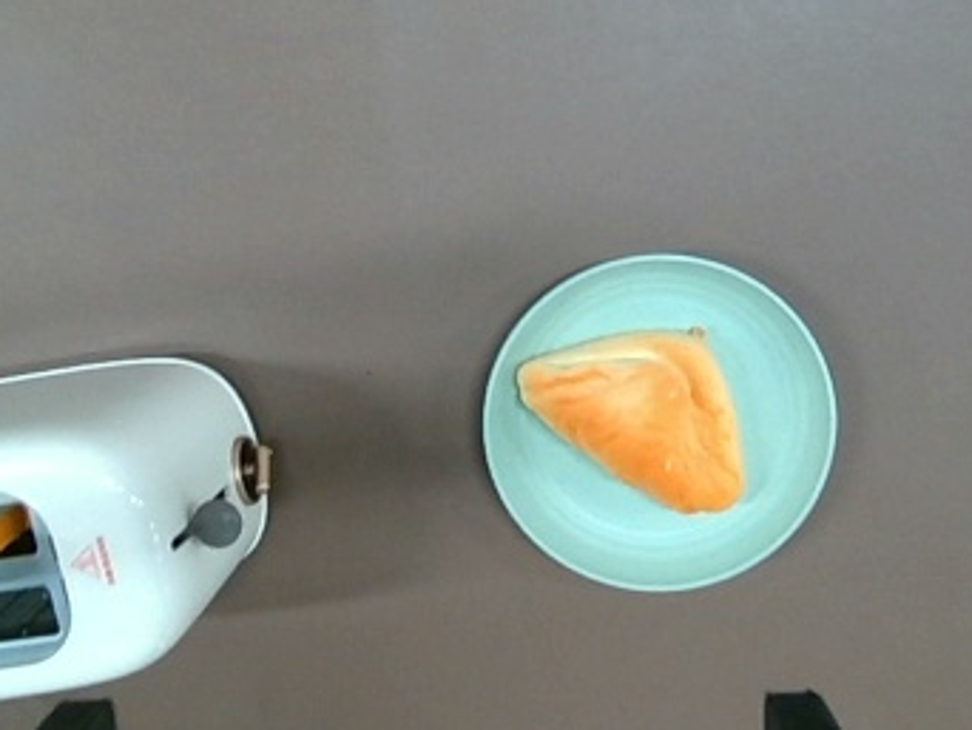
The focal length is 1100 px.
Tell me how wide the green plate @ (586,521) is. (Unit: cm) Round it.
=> 20 centimeters
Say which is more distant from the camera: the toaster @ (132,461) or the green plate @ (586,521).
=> the green plate
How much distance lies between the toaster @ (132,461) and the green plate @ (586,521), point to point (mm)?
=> 266 millimeters
